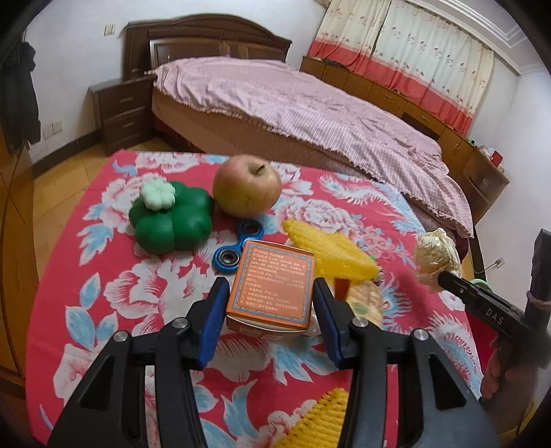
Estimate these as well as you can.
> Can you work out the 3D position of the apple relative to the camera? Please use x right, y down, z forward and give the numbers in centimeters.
(-2.6, -4.1, 20.1)
